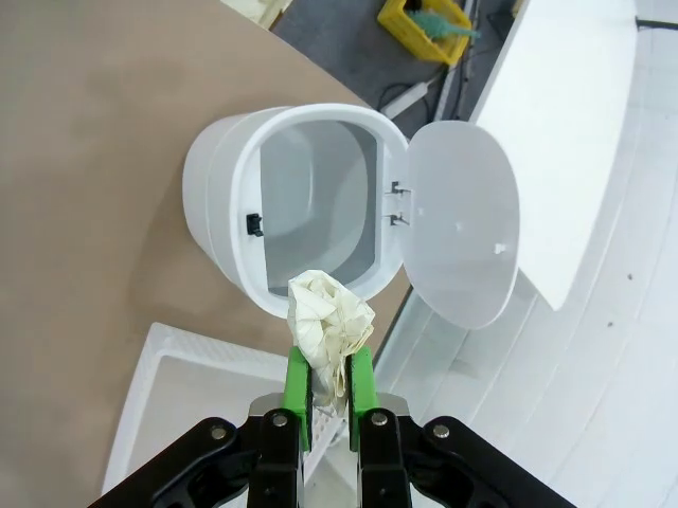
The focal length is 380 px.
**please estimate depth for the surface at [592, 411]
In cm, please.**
98.2 centimeters

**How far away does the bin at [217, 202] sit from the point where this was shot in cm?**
20.9 centimeters

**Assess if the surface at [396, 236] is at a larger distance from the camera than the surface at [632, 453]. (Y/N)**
N

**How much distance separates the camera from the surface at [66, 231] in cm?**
25.1 centimeters

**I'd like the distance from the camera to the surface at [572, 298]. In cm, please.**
115.4 centimeters

